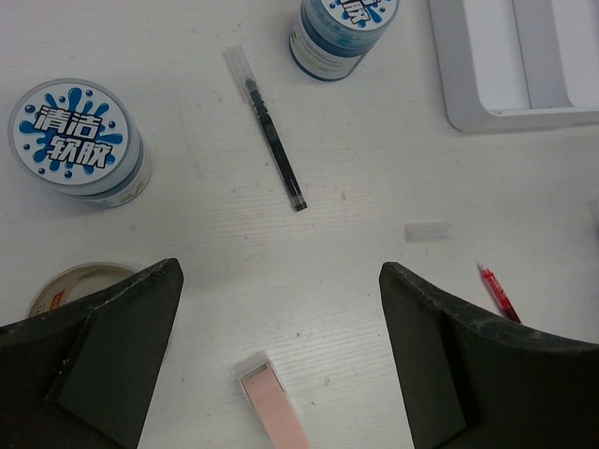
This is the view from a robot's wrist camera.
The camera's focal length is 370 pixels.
The gap between the jaw tips and the white divided tray at pixel (518, 60) is about 14.1 inches.
The lateral correction needed for the blue-lid jar at pixel (335, 32) is to the right.
The gripper's remaining advance to be level with the blue-lid jar at pixel (335, 32) is 7.1 inches.
